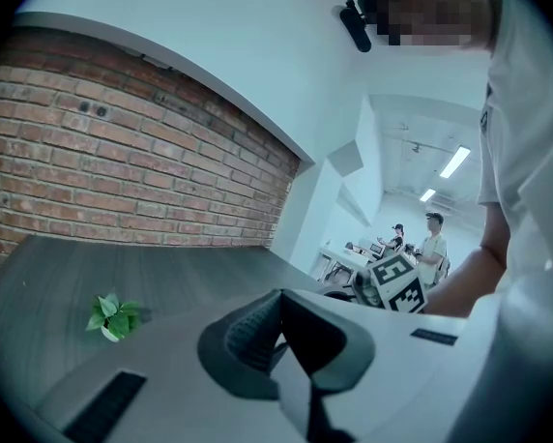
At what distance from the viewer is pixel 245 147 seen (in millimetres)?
659

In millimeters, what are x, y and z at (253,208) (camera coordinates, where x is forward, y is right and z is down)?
(834, -132, -75)

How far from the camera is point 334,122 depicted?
81.9 centimetres

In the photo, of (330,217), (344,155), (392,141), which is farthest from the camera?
(392,141)

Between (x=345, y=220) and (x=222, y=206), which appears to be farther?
(x=345, y=220)

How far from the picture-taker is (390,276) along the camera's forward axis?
17.0 cm

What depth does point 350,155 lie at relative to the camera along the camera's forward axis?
0.879 metres

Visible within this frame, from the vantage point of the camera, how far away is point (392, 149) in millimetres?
2305

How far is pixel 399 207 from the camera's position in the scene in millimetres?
3941

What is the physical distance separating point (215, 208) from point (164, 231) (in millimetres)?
246

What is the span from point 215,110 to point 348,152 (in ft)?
2.690

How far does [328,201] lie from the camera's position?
1077mm

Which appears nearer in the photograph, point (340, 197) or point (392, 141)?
point (340, 197)

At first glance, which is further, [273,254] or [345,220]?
[345,220]

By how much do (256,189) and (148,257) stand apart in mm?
607

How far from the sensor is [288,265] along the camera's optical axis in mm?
863

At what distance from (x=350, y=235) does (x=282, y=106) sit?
276.1 cm

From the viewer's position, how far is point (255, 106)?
0.483 metres

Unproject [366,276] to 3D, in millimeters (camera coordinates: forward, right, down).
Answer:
(194, 137, 84)

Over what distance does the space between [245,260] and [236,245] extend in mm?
137

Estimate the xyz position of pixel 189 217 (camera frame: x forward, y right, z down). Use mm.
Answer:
(586, -379, -17)

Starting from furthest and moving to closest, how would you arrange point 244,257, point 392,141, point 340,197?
point 392,141 > point 340,197 > point 244,257

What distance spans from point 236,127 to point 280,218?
0.642m
